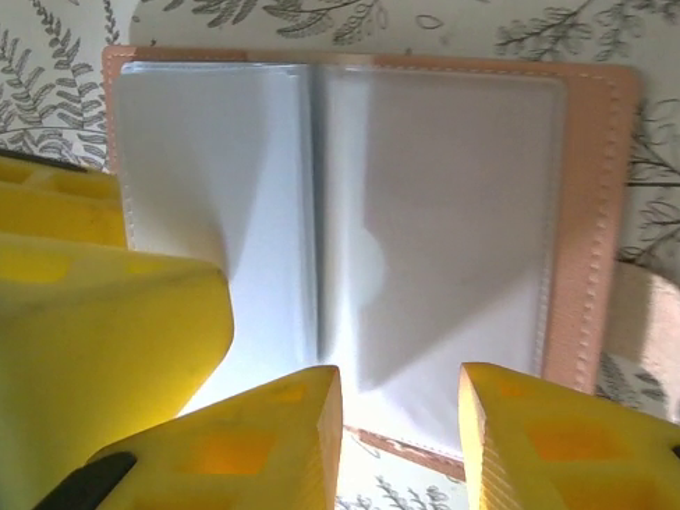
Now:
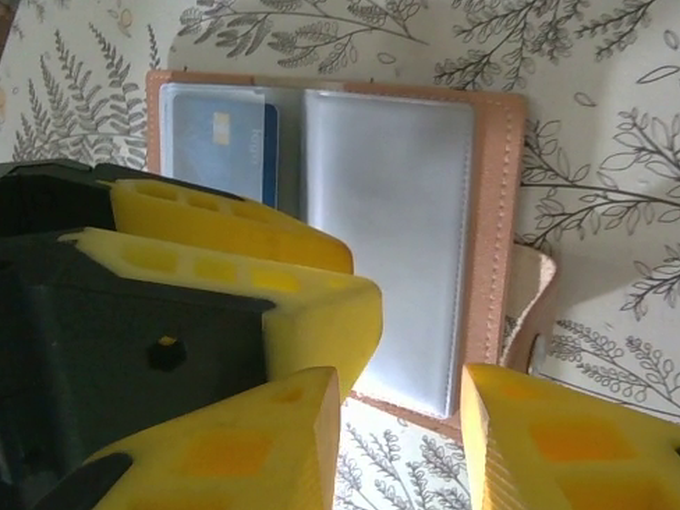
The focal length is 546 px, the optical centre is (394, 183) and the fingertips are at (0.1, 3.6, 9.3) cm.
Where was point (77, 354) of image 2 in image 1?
out of view
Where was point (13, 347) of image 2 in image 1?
out of view
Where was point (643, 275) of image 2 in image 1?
out of view
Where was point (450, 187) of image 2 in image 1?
[530, 190]
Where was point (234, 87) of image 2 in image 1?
[221, 64]
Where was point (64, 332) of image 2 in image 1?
out of view
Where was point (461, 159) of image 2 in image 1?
[544, 152]
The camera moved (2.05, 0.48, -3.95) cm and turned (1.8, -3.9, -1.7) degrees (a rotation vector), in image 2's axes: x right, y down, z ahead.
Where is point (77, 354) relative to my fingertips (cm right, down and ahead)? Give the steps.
Match in image 1: out of view, so can't triangulate
Estimated depth ≈ 8.1 cm
Right of the camera = (x - centre x) * depth / focal length = (77 - 394) * 8.1 / 546 = -4.7 cm
Down from the camera = (y - centre y) * depth / focal length = (354 - 183) * 8.1 / 546 = 2.5 cm
Offset = (right, down, depth) - fingertips = (-4.7, 2.5, 8.1) - (0.1, 3.6, 9.3) = (-4.8, -1.1, -1.2) cm
Between the fingers? maybe
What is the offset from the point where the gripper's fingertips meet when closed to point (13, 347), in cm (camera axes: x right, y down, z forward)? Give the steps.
Match in image 1: out of view, so can't triangulate
Estimated depth ≈ 8.3 cm
Right of the camera = (x - centre x) * depth / focal length = (13 - 394) * 8.3 / 546 = -5.8 cm
Down from the camera = (y - centre y) * depth / focal length = (347 - 183) * 8.3 / 546 = 2.5 cm
Offset = (right, down, depth) - fingertips = (-5.8, 2.5, 8.3) - (0.1, 3.6, 9.3) = (-5.9, -1.1, -1.0) cm
Between the fingers? no
